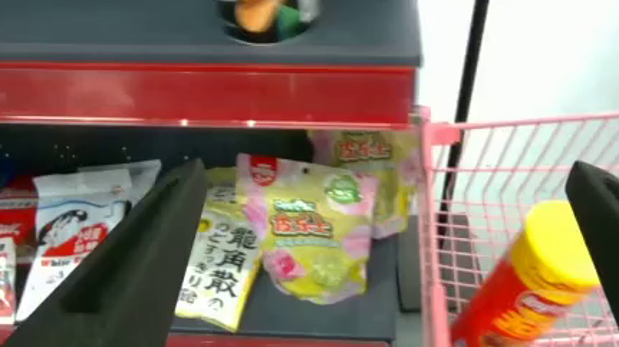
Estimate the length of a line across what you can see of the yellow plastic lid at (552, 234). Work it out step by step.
Physical size ≈ 6.5 cm
Edges: (540, 202), (573, 285)
Size in the image = √((573 − 540)² + (285 − 202)²) = 89 px
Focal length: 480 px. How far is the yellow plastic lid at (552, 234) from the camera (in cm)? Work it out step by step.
Depth = focal length × physical size ÷ size in the image = 480 × 6.5 ÷ 89 = 35.1 cm
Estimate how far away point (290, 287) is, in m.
0.64
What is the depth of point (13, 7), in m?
0.37
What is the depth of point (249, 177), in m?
0.57
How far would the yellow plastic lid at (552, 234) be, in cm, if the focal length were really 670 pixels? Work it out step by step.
Depth = focal length × physical size ÷ size in the image = 670 × 6.5 ÷ 89 = 48.9 cm
